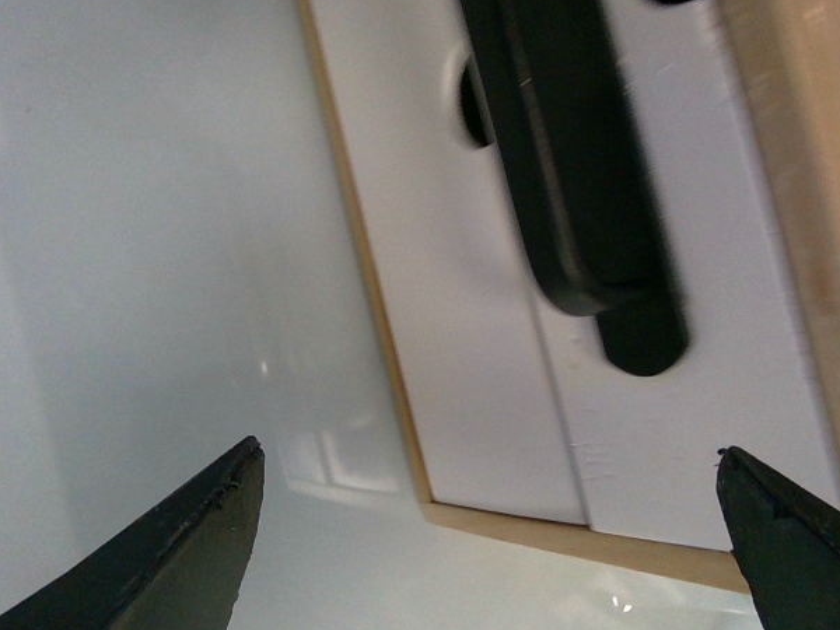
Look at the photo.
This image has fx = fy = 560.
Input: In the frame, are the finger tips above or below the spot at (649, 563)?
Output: Above.
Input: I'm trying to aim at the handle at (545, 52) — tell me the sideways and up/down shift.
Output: 1.7 centimetres right, then 6.2 centimetres up.
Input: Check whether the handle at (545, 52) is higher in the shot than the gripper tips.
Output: Yes.
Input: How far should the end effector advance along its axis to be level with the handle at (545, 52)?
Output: Around 8.3 centimetres.
